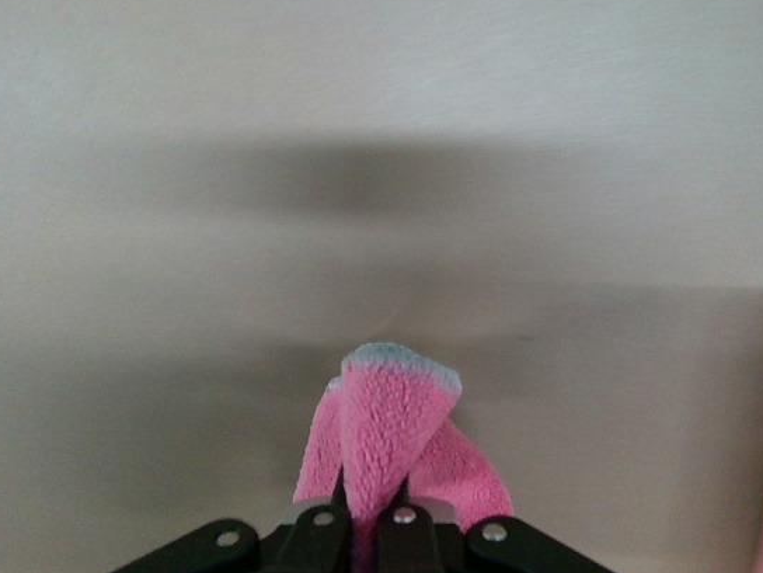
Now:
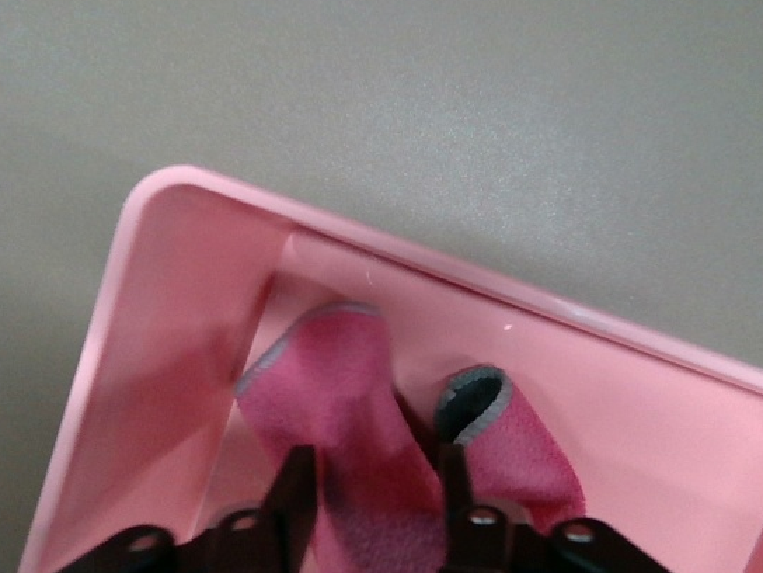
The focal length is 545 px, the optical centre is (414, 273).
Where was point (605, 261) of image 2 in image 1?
out of view
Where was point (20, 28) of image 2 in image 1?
[504, 203]
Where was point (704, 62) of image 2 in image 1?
out of view
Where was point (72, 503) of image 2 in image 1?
out of view
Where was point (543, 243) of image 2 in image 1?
out of view
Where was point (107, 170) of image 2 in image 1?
[613, 302]
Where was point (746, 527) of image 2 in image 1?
out of view
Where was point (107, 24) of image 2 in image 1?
[585, 174]
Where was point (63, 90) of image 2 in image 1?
[556, 245]
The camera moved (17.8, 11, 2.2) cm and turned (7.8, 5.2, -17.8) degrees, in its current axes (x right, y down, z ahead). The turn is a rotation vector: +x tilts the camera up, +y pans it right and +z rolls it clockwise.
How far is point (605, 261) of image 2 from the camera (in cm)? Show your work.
Same point in image 1: out of view, so can't triangulate
Depth by eye ≈ 21.4 cm
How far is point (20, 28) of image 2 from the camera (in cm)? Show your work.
Same point in image 1: (504, 203)
Lens distortion: small
Corrected for the turn = (504, 203) rotated by (-7.8, -5.2, 17.8) degrees = (460, 300)
Shift in x = 460 - 20 = 440 px
Pixels from centre = 460 - 414 = 46 px
Depth = (focal length × move right - pixels from centre × move ahead) / shift = (545 × 17.8 - 46 × 2.2) / 440 = (9701 - 101.2) / 440 = 9599.8 / 440 = 21.8 cm
